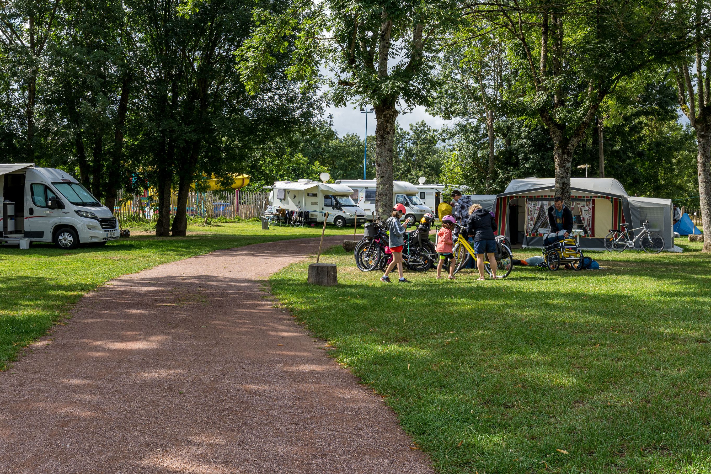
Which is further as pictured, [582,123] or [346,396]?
[582,123]

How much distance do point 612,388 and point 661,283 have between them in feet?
27.4

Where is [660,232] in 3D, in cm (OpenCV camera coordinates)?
(1035, -16, 2519)

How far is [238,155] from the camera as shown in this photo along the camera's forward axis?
26.4m

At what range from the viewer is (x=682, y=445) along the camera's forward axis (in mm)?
4711

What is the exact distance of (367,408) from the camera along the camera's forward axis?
5684 millimetres

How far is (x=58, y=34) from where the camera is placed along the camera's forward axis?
24186 mm

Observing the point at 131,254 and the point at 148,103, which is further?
the point at 148,103

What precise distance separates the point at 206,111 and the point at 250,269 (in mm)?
11125

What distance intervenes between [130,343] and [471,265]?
10.4 meters

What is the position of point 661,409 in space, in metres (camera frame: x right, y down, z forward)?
(2.25, 1.28, 5.46)

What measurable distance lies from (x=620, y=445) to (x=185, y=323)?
19.2 feet

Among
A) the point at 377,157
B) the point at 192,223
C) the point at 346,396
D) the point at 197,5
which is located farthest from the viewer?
the point at 192,223

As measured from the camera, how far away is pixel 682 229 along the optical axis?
106ft

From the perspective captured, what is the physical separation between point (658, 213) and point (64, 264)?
19826 mm

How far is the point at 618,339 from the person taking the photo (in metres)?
8.04

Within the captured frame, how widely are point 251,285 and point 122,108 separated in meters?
14.9

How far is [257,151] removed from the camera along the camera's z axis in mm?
27404

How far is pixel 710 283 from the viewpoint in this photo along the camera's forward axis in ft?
44.8

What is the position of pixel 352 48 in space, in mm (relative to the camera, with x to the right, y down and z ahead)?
(-114, -4644, 17380)

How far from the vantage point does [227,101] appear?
25.7 meters

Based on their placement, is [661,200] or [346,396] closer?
[346,396]

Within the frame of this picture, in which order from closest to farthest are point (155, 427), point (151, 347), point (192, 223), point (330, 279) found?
point (155, 427) → point (151, 347) → point (330, 279) → point (192, 223)
